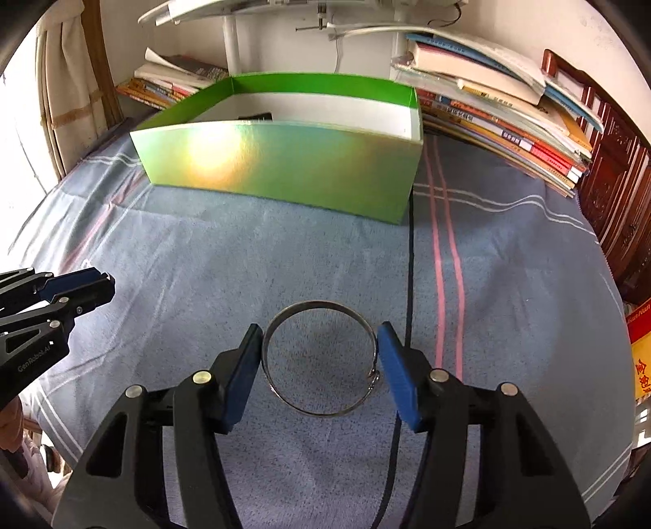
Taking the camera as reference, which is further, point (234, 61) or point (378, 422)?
point (234, 61)

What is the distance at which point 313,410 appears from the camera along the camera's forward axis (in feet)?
0.368

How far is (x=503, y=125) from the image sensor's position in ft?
0.755

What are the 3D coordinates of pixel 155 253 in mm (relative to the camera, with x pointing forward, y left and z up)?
(174, 137, 9)

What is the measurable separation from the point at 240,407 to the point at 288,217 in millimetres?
149

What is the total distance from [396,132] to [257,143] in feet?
0.723

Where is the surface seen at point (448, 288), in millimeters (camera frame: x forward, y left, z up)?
(152, -84, -16)

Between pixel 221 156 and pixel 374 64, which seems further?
pixel 374 64

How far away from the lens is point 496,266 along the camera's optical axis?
0.154 metres

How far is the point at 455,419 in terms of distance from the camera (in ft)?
0.173

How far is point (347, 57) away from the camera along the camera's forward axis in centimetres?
39.5

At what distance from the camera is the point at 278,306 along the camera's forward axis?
149 mm

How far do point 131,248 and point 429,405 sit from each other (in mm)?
242

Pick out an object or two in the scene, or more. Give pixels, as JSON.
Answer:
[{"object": "bangle", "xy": [320, 358]}]

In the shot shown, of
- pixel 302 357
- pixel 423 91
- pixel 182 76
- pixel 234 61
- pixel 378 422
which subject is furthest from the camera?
pixel 234 61

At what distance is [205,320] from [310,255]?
0.271ft

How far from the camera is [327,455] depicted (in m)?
0.096

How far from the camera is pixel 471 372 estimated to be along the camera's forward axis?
0.392 feet
